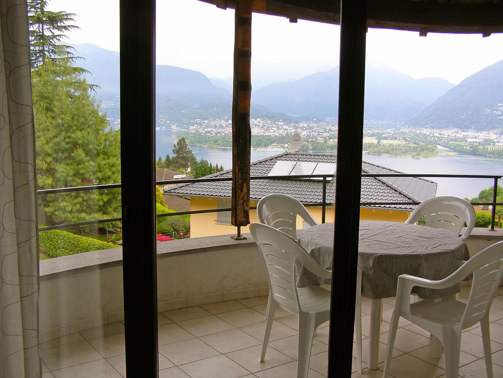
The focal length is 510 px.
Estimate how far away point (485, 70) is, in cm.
333.9
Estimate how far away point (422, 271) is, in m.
3.088
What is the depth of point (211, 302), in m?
4.101
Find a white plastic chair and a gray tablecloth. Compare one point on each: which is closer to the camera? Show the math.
White plastic chair: pixel (283, 215), depth: about 373.0 cm
Gray tablecloth: pixel (389, 255), depth: about 306.0 cm
Compare the depths: 306.0 < 373.0
Answer: gray tablecloth
